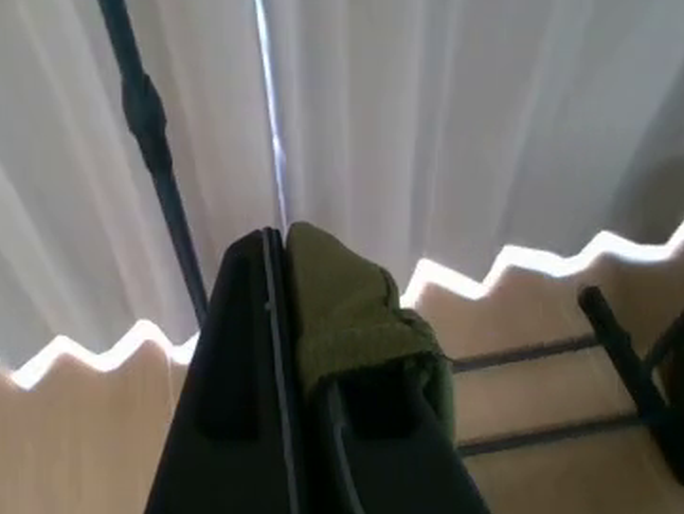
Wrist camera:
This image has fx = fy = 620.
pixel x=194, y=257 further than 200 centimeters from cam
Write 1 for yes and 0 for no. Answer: 0
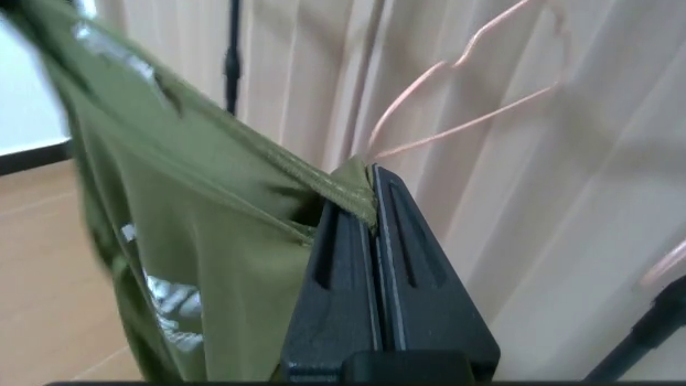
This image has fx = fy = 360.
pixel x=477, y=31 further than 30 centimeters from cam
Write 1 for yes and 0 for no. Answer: 1
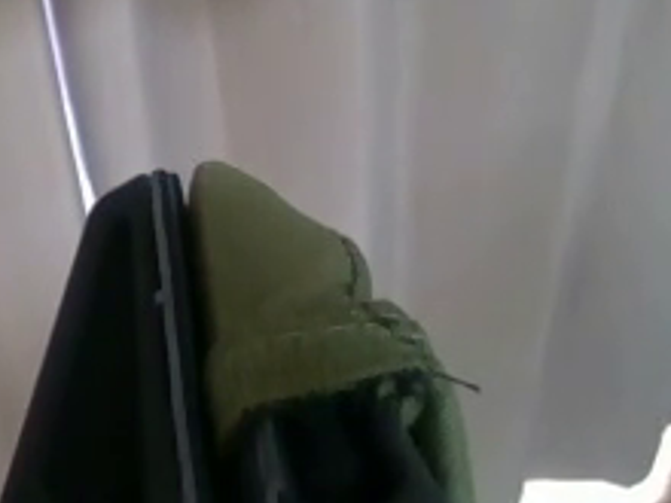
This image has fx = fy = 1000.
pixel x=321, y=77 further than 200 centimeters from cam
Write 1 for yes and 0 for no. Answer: 0
